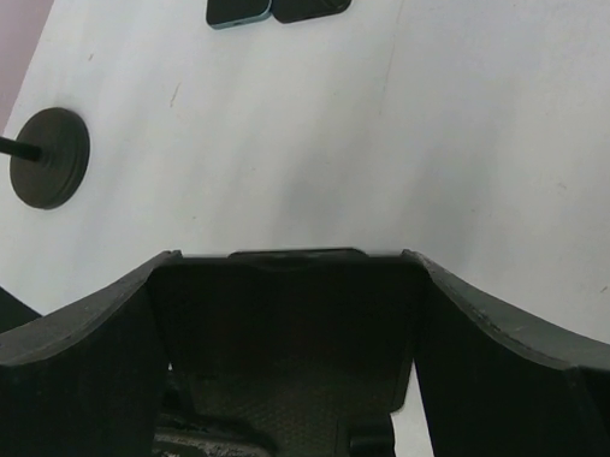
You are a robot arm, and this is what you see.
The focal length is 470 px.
* **Distance (the point at x=197, y=302, the point at x=331, y=110) (centimeters):** 27.8
* **3D dist the point at x=84, y=410 to the point at x=211, y=330 (centimeters):** 4.6
* **d(the point at x=129, y=3, the point at x=4, y=271) (centimeters):** 33.0
* **the point at x=129, y=3 farther than the point at x=331, y=110 by (centimeters):** 12.1
